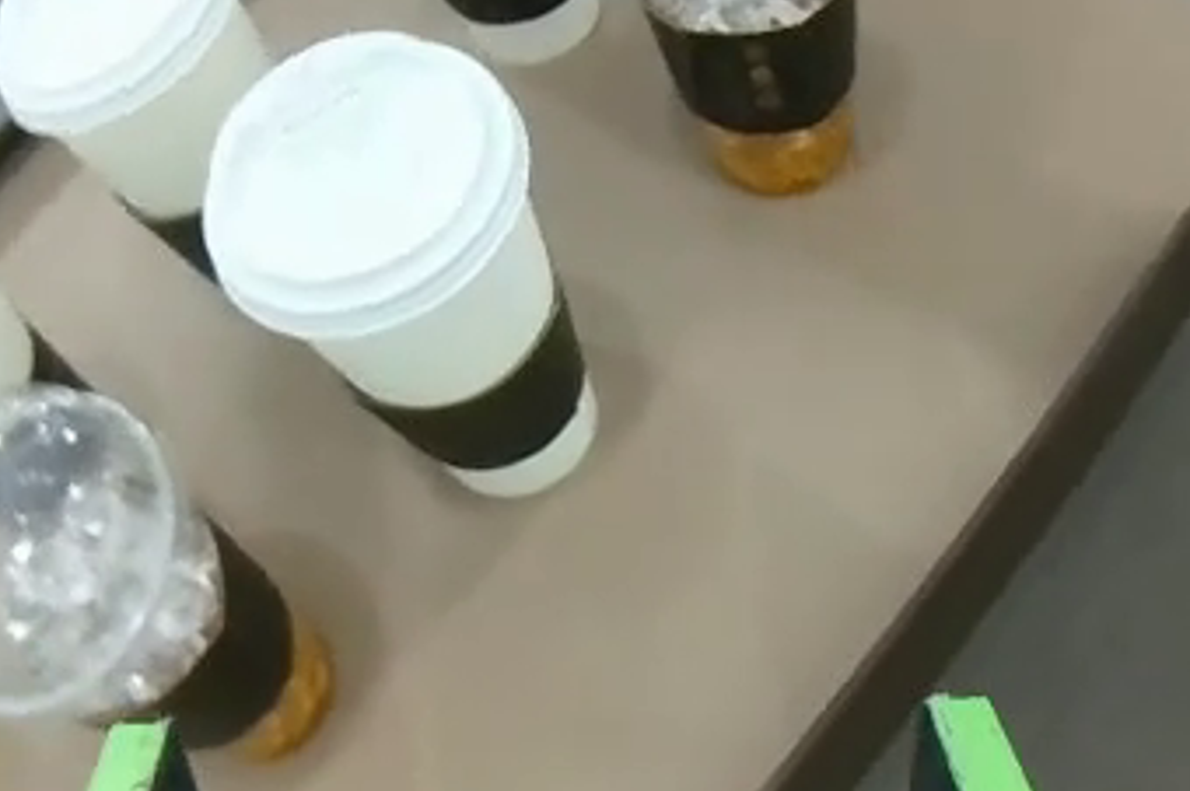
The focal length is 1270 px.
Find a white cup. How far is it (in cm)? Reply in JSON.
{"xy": [372, 229], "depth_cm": 30.4}
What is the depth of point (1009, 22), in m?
0.516
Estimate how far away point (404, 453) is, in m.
0.464
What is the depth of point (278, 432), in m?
0.477
